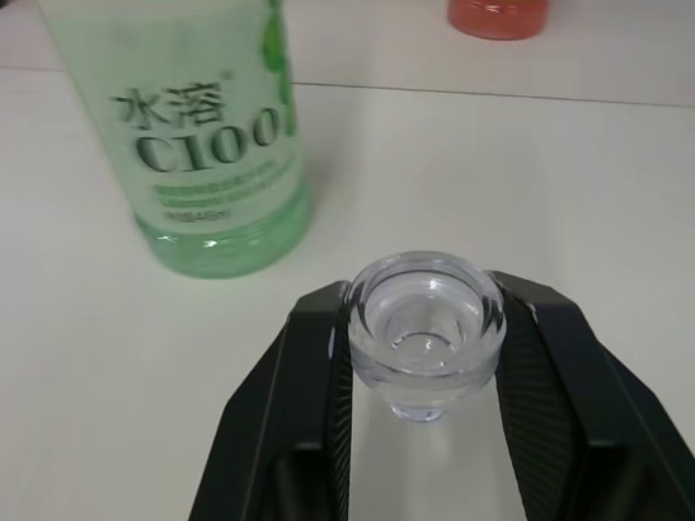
- What is the distance between the camera and the green bottle seen at (x=192, y=107) (m)?
= 0.130
- What's farther from the viewpoint: pixel (x=291, y=342) or pixel (x=158, y=223)?
= pixel (x=158, y=223)
- How far is it from pixel (x=64, y=38) over to the green bottle seen at (x=192, y=107) (m)?
= 0.032
